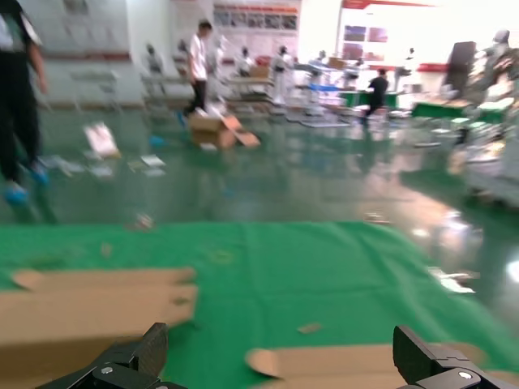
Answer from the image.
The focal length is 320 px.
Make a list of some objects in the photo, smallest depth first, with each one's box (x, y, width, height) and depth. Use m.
open cardboard box: [0, 268, 198, 121], 0.403 m
open cardboard box: [247, 344, 272, 45], 0.411 m
green table: [0, 222, 519, 167], 0.572 m
white paper bag: [85, 123, 35, 34], 3.705 m
open cardboard box: [188, 113, 72, 36], 4.233 m
green table: [411, 102, 96, 22], 4.769 m
humanoid robot: [208, 37, 17, 63], 5.473 m
whiteboard: [19, 0, 111, 56], 6.273 m
humanoid robot: [143, 44, 22, 50], 6.659 m
humanoid robot: [394, 48, 22, 44], 6.725 m
humanoid robot: [340, 58, 24, 32], 6.725 m
green table: [339, 91, 58, 18], 6.764 m
humanoid robot: [235, 47, 19, 30], 6.775 m
humanoid robot: [309, 50, 18, 34], 6.780 m
humanoid robot: [270, 46, 24, 60], 6.825 m

